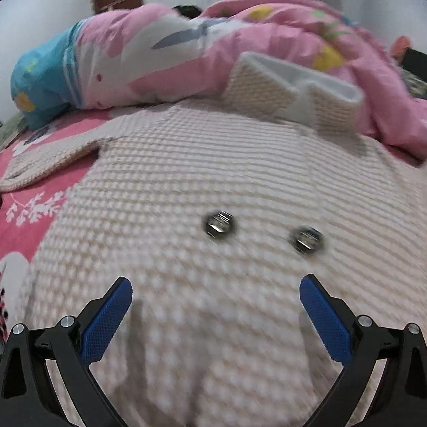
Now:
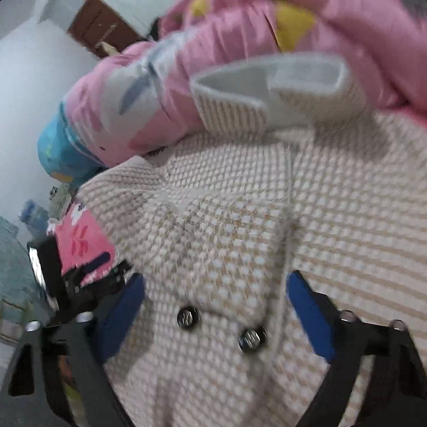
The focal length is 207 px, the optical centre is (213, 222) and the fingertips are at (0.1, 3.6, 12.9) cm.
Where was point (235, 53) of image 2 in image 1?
[281, 53]
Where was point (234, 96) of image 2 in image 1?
[276, 77]
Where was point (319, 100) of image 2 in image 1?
[339, 105]
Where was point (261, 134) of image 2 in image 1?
[273, 116]
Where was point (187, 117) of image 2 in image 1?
[215, 78]
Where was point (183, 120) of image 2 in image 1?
[211, 77]
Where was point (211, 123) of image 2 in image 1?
[235, 91]
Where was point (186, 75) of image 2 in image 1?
[235, 48]
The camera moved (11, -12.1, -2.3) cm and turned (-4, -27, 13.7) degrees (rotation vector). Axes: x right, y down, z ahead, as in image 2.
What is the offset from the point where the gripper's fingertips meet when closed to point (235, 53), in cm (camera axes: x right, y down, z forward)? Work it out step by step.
Match in image 1: (281, 53)
Lens distortion: too large to triangulate
Depth ≈ 19.2 cm
Right of the camera ≈ 2.7 cm
Down from the camera ≈ -20.9 cm
From the fingertips = (right, down, depth) - fingertips = (2.7, -20.9, 19.2) - (0.1, 3.6, 12.9) = (2.6, -24.5, 6.3) cm
Between the fingers? no
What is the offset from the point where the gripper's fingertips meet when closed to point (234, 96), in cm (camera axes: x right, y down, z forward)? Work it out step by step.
Match in image 1: (276, 77)
Lens distortion: too large to triangulate
Depth ≈ 18.7 cm
Right of the camera ≈ 2.3 cm
Down from the camera ≈ -13.1 cm
From the fingertips = (right, down, depth) - fingertips = (2.3, -13.1, 18.7) - (0.1, 3.6, 12.9) = (2.2, -16.7, 5.8) cm
Between the fingers? no
